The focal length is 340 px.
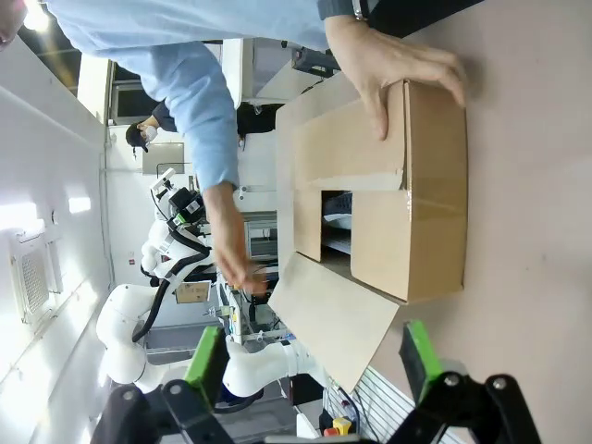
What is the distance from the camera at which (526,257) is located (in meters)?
0.300

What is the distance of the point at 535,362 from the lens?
0.283m

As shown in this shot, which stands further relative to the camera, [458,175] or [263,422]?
[263,422]

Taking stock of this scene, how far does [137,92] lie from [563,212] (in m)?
5.225

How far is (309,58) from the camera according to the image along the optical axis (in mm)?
1831

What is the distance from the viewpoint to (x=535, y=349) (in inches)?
11.21

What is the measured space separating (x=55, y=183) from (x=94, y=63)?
235.0 cm

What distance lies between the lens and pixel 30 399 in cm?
164.6

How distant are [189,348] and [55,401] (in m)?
2.366

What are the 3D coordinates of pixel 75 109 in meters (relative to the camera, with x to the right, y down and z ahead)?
(-2.454, -1.339, 2.971)

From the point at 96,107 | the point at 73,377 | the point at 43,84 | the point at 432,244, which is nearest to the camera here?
the point at 432,244

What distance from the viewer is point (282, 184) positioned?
1.025 metres

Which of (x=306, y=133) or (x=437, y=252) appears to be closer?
(x=437, y=252)

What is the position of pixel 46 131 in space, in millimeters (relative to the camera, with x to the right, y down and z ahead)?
(-2289, -902, 2361)

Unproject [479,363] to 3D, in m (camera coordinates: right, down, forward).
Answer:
(0.236, 0.171, 0.362)

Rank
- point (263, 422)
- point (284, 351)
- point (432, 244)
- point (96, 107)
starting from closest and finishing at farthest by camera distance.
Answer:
point (432, 244) < point (284, 351) < point (263, 422) < point (96, 107)

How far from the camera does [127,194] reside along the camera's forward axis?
14.637ft

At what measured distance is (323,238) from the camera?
63.3 centimetres

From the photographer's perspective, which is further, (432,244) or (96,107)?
(96,107)

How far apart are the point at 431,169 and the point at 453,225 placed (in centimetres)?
7.7

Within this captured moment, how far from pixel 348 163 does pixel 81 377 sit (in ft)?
12.224

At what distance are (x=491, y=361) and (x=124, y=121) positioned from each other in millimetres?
5149

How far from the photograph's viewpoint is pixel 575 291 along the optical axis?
241mm
